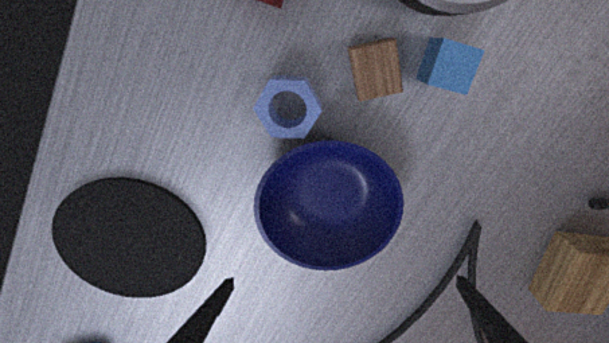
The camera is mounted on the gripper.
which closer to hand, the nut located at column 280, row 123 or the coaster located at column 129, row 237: the nut
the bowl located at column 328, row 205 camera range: 20.5cm
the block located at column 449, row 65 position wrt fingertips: 5.5cm to the right, 10.4cm up and 3.1cm forward
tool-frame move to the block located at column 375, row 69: 1.7cm to the right, 10.2cm up and 3.6cm forward
